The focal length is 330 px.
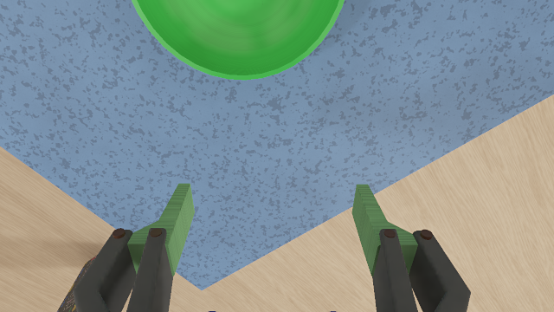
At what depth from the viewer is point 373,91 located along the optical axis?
256 millimetres

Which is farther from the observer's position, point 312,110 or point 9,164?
point 9,164

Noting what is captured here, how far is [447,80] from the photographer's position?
0.830ft

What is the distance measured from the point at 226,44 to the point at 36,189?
1.569 m

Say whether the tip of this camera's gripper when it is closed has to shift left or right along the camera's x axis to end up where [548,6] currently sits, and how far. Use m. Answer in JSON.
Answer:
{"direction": "right", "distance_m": 0.189}

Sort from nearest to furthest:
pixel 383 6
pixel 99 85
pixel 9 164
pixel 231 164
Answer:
pixel 383 6, pixel 99 85, pixel 231 164, pixel 9 164

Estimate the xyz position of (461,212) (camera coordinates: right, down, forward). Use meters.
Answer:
(0.868, 0.266, 1.552)

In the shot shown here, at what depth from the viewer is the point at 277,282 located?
69.70 inches

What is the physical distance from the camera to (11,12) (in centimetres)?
22.0

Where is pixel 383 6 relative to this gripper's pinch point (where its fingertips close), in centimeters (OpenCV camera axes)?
(7.4, -12.4, 5.1)

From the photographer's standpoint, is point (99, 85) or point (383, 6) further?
point (99, 85)

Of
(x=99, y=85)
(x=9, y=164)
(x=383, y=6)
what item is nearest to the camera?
(x=383, y=6)

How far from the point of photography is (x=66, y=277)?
1.707m

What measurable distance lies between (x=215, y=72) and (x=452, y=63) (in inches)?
6.85

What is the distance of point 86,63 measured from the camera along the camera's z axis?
23.9 centimetres

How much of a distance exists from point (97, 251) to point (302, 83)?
1716 millimetres

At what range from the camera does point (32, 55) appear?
235 millimetres

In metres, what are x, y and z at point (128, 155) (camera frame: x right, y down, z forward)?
(-0.125, 0.000, 0.279)

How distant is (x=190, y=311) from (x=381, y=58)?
1980 mm

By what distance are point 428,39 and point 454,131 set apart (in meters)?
0.084

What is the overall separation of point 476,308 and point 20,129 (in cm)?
235.2

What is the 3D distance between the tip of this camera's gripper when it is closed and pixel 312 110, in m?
0.111

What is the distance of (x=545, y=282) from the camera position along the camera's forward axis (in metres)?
1.837

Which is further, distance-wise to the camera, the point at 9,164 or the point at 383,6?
the point at 9,164

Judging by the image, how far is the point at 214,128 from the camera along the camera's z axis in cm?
26.9

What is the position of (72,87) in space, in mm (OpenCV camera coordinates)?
(-154, -51, 248)
